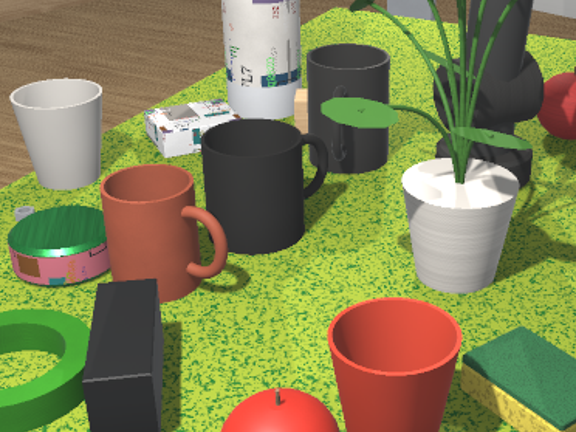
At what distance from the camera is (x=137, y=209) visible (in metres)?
0.719

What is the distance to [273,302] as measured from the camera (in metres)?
0.752

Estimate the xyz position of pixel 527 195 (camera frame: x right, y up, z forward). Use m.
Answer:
(0.236, 0.020, 0.903)

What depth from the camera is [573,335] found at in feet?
2.274

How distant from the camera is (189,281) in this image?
2.508ft

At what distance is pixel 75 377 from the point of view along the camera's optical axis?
2.105ft

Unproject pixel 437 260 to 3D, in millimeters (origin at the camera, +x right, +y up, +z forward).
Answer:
(119, -36, 738)

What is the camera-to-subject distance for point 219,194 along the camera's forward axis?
0.804 meters

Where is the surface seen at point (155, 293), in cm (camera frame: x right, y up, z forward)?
(-9.1, -5.4, 66.9)

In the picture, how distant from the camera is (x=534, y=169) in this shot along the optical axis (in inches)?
37.65

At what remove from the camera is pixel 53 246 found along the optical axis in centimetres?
77.4

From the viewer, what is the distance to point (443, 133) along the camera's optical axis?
70.6 centimetres
